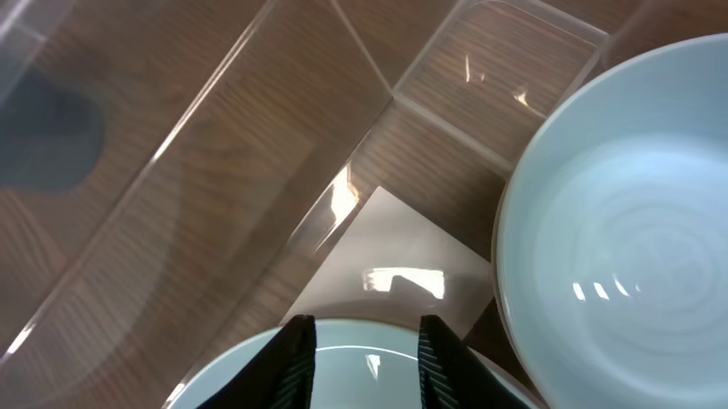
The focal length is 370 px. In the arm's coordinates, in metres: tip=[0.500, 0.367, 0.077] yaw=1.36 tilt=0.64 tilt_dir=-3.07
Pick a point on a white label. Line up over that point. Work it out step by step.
White label: pixel (387, 245)
Spot straight below the gripper: (397, 308)
Gap right in the image ~ -0.004 m
Gap up in the image ~ 0.029 m
Image right, in the arm's axes = (cos(yaw), sin(yaw)) = (cos(1.36), sin(1.36)) = (0.209, 0.978)
Image up, in the arm's axes = (-sin(yaw), cos(yaw)) = (-0.978, 0.209)
Move = gap right * image right + gap up * image up = -0.004 * (0.209, 0.978) + 0.029 * (-0.978, 0.209) = (-0.029, 0.002) m
New position = tip + move = (0.500, 0.367) + (-0.029, 0.002) = (0.471, 0.369) m
Distance to move = sqrt((-0.029)**2 + 0.002**2) = 0.029 m
Lined up to begin with (within 0.02 m)? 0.029 >= 0.02, so no
